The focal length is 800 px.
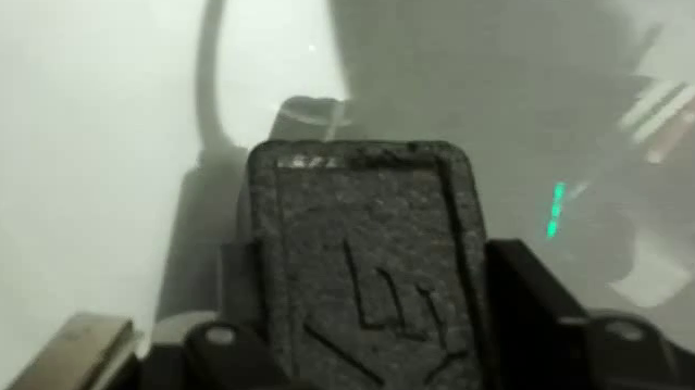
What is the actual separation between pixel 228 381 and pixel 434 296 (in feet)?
0.20

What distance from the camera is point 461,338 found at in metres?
0.15

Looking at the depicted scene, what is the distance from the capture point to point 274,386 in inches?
4.09

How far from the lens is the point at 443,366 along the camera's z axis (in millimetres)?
151

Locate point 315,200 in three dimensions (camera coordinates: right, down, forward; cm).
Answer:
(-0.7, 0.1, 16.9)

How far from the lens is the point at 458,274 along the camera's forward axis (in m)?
0.17

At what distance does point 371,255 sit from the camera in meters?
0.16

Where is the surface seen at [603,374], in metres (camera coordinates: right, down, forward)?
(0.035, 0.025, 0.116)

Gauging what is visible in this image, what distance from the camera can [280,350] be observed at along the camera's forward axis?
0.14m

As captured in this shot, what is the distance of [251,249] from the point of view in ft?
0.51

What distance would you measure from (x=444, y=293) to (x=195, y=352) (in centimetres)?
6.0

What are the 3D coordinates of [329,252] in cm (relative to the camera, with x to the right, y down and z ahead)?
(-0.4, 1.2, 16.1)

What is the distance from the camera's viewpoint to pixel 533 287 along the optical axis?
5.93 inches

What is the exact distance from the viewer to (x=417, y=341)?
6.02 inches
